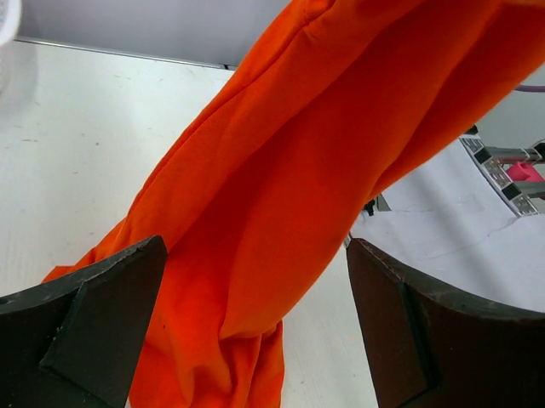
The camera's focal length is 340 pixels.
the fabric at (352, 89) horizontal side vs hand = right
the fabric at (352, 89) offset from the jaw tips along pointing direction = 3.8 cm
